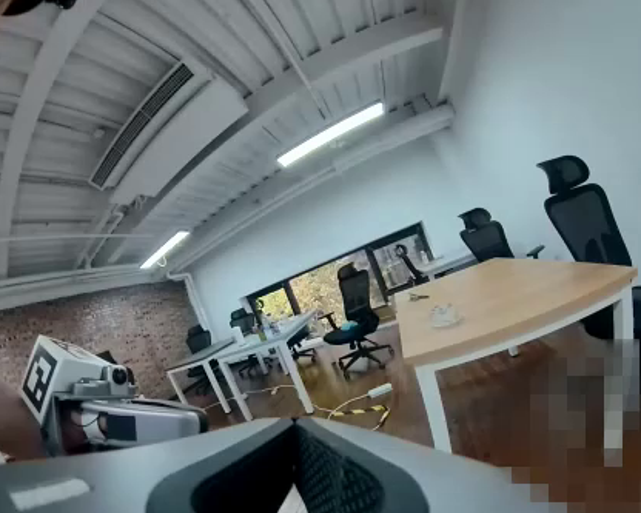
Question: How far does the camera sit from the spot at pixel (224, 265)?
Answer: Somewhere near 173.4 in.

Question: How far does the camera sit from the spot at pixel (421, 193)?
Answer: Somewhere near 133.8 in.

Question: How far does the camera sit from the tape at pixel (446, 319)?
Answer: Somewhere near 28.3 in.

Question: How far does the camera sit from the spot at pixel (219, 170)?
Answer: Somewhere near 117.2 in.

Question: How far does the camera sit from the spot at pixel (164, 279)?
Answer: Somewhere near 158.9 in.

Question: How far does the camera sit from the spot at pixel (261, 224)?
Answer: Somewhere near 164.1 in.

